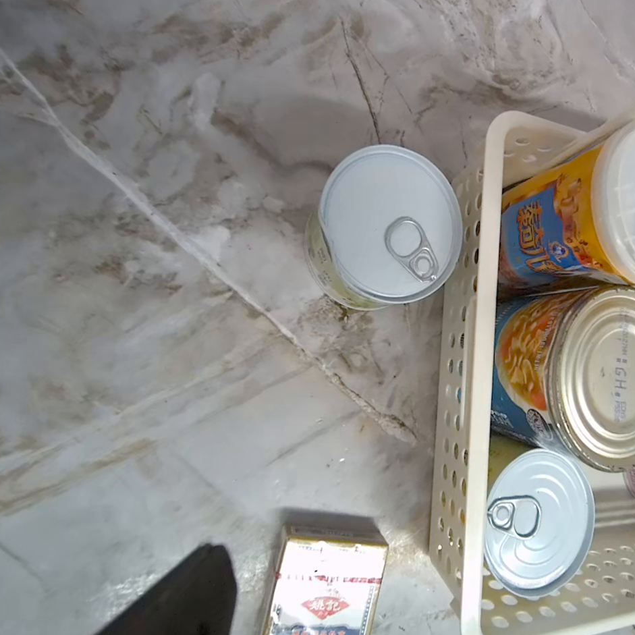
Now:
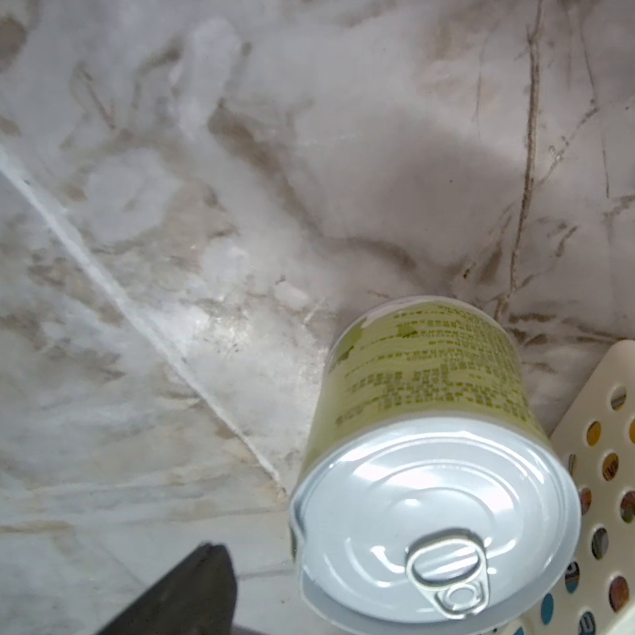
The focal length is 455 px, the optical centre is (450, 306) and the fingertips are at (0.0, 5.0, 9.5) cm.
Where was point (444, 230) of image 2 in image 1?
[342, 147]
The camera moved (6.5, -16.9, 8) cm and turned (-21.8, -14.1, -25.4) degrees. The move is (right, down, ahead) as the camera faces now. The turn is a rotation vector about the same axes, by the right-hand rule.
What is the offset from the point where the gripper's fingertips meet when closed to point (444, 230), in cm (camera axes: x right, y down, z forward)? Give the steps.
Match in image 1: (342, 147)
Lens distortion: small
Without the rotation = (342, 147) rotated by (21.8, 14.1, 25.4) degrees = (583, -98)
Disparity in y = -98 - 230 = -328 px
Pixels from centre = -98 - 306 = -404 px
Depth = (focal length · move down - pixels from centre · move ahead) / disparity = (455 · (-16.9) - (-404) · 8) / (-328) = (-7689.5 - (-3232)) / (-328) = -4457.5 / (-328) = 13.6 cm
Right of the camera ≈ -0.2 cm
Down from the camera ≈ -2.1 cm
Offset = (right, down, depth) - fingertips = (-0.2, -2.1, 13.6) - (0.0, 5.0, 9.5) = (-0.2, -7.1, 4.1) cm
If I closed now, would that point be between the fingertips? no
